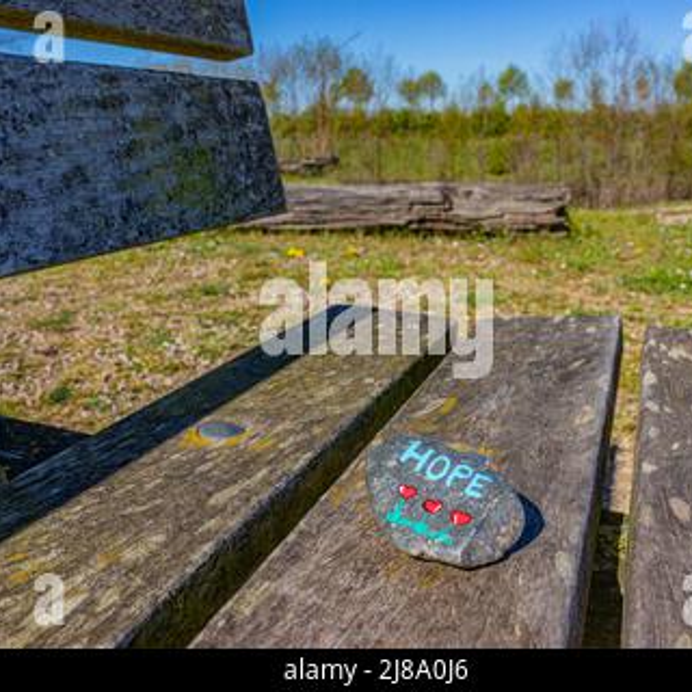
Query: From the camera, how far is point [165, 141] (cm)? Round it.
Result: 57 centimeters
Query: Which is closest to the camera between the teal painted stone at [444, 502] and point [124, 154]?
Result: the teal painted stone at [444, 502]
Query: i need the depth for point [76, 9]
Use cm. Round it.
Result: 55 centimeters
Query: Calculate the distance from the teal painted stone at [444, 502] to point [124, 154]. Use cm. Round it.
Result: 25 centimeters
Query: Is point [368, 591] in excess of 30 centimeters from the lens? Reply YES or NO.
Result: YES
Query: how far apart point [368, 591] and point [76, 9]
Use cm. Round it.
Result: 33 centimeters
